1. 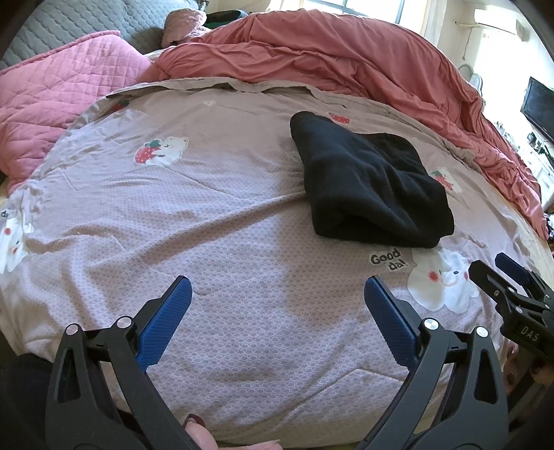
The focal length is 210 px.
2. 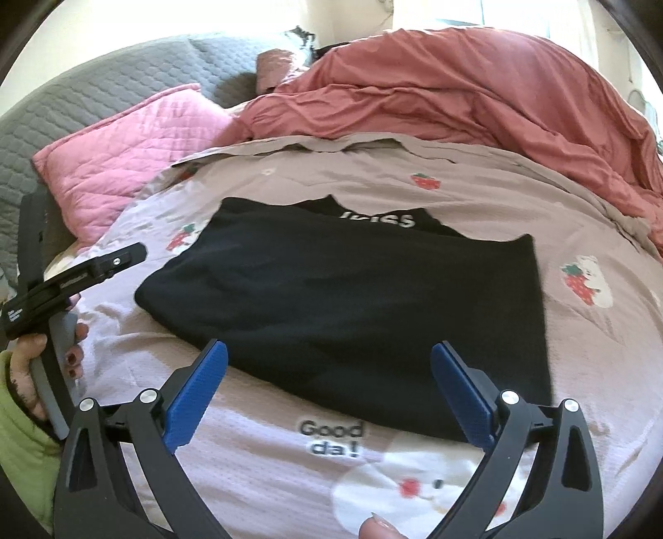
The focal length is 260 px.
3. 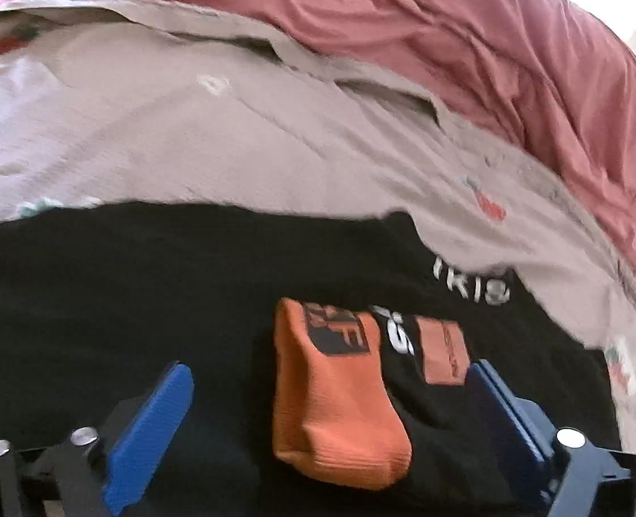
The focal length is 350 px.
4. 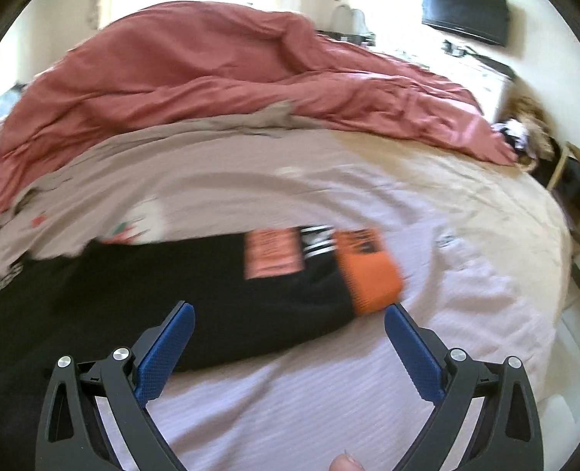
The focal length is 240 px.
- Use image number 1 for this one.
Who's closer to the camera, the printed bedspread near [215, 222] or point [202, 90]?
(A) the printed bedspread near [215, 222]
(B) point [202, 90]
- (A)
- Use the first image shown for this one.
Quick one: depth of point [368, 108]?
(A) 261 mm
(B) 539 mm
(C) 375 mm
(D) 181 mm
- (B)
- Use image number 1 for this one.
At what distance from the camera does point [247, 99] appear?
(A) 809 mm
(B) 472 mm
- (B)
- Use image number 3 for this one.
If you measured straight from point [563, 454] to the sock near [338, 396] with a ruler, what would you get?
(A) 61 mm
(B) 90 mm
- (B)
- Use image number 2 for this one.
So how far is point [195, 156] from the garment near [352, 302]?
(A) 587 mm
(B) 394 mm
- (A)
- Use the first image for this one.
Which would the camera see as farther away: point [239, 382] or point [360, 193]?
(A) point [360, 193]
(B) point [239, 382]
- (A)
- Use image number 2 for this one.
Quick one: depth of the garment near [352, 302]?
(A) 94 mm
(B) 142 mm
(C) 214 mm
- (C)
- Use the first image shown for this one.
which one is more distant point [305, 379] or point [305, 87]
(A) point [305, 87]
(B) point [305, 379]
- (A)
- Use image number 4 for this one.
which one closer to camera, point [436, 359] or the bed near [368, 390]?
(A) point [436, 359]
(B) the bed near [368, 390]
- (A)
